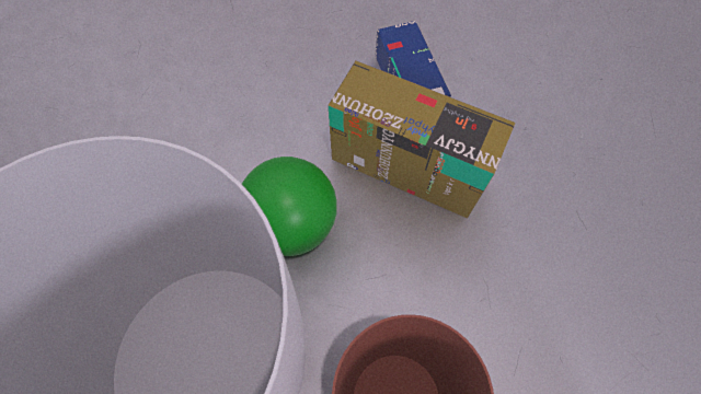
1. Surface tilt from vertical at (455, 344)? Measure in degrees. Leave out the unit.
3
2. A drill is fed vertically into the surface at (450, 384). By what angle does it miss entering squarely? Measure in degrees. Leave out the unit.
82
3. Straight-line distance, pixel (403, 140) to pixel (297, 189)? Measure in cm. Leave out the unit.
6.2
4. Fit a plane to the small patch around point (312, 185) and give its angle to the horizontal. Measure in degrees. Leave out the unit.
36
